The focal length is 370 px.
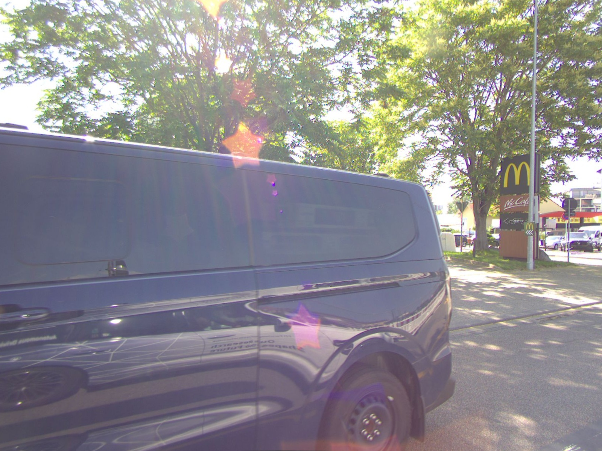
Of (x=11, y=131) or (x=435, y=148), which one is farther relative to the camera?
(x=435, y=148)

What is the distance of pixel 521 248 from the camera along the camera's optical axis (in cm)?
1586

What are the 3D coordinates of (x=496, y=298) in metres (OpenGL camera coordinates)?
(4.36, -1.57, -8.42)

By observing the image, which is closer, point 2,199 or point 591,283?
point 2,199

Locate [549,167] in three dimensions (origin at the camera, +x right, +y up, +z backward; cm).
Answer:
(1126, 256, -1726)

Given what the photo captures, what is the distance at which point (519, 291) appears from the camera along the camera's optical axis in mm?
9399

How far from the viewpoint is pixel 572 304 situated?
855 cm

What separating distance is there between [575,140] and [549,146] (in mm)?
1362

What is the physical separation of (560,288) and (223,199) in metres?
11.1

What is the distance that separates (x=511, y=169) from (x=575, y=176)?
2.97 m

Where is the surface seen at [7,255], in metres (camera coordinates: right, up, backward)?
(-1.31, -0.13, -1.61)

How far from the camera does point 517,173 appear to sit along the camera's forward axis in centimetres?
1592

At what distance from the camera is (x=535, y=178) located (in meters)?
16.7

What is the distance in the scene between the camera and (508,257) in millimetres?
15569

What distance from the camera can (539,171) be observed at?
16.6m

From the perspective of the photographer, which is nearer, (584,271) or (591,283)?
(591,283)

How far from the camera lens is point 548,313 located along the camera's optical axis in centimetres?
756

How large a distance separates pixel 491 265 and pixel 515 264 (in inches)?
45.3

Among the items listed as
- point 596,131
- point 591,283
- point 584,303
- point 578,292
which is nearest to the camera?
point 584,303

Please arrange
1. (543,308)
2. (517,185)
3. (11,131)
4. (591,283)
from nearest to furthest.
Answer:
1. (11,131)
2. (543,308)
3. (591,283)
4. (517,185)

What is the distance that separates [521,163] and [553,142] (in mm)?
2250

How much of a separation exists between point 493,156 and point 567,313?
12.3 metres

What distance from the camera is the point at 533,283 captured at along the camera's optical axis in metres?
10.5
